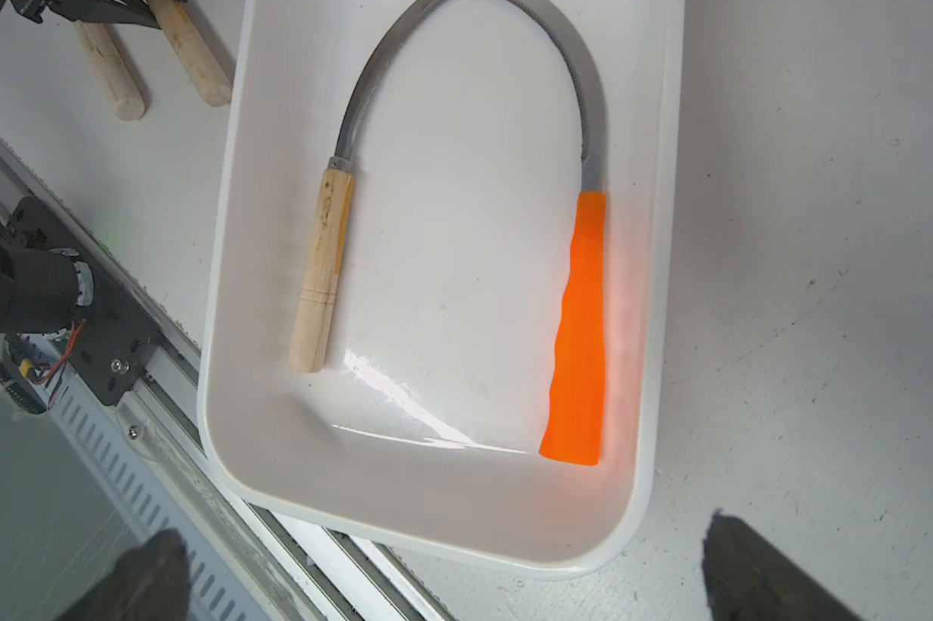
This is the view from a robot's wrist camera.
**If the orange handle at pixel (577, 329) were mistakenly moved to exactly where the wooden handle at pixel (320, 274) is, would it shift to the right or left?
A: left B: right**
A

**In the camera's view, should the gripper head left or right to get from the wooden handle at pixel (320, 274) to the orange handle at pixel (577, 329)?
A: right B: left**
A

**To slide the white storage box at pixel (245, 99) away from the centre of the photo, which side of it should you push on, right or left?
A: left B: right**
B

